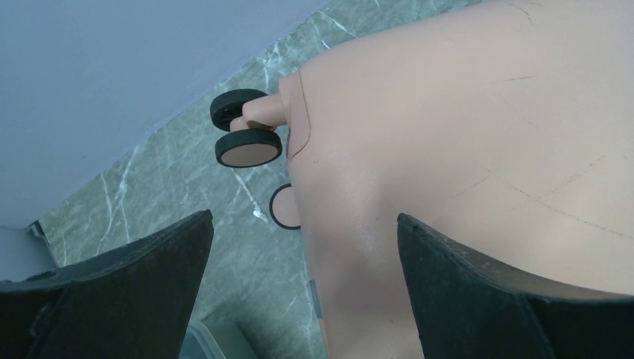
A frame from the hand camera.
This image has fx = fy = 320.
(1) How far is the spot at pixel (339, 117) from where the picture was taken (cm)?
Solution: 21.0 cm
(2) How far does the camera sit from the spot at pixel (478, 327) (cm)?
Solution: 7.5 cm
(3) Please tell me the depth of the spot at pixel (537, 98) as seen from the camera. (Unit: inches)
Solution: 7.4 in
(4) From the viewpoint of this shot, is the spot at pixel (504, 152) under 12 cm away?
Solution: no
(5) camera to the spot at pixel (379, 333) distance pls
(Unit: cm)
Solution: 17.9 cm
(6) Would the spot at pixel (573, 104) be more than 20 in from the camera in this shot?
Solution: no
